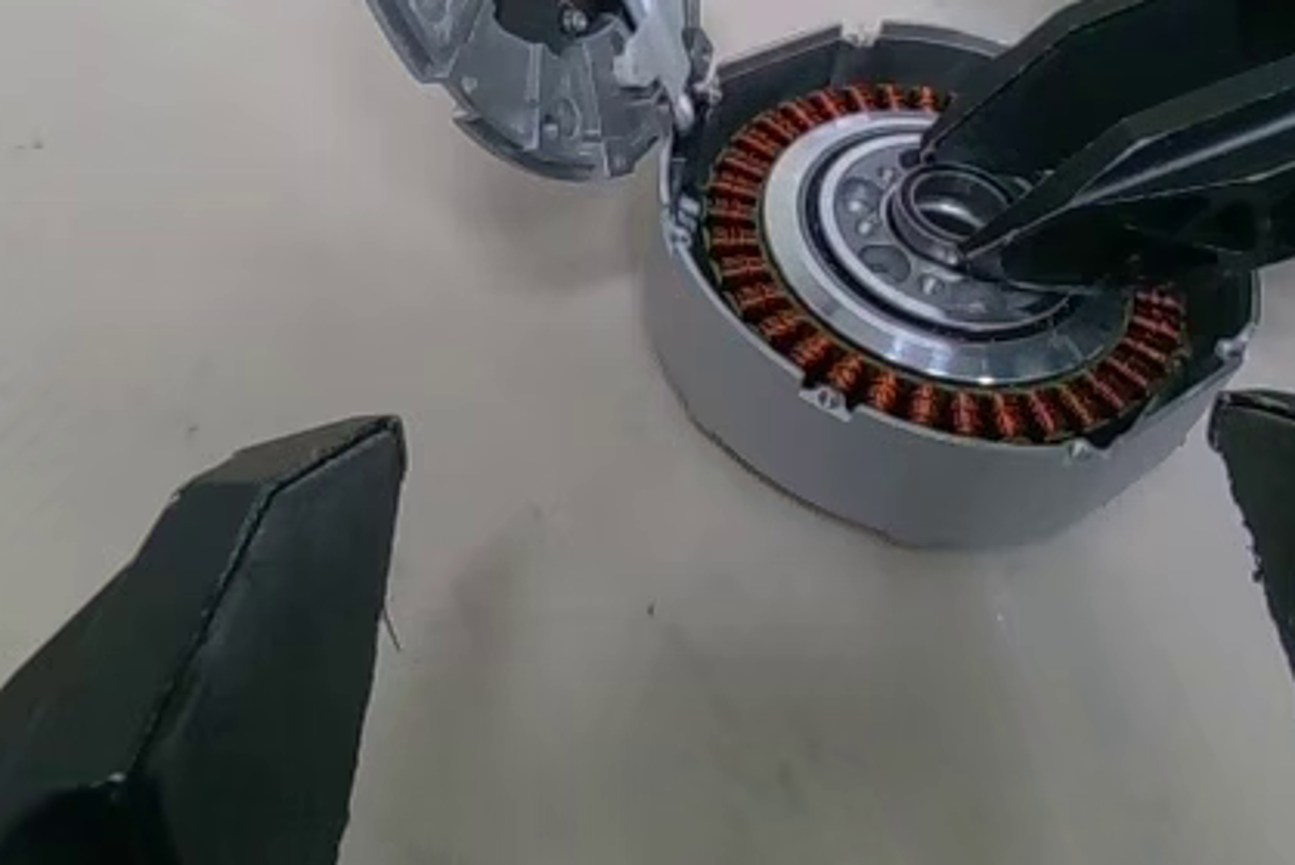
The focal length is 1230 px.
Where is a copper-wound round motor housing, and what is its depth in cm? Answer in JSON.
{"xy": [986, 420], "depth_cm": 14.5}
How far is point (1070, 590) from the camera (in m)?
0.164
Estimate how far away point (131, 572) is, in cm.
7.2
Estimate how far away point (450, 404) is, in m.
0.162
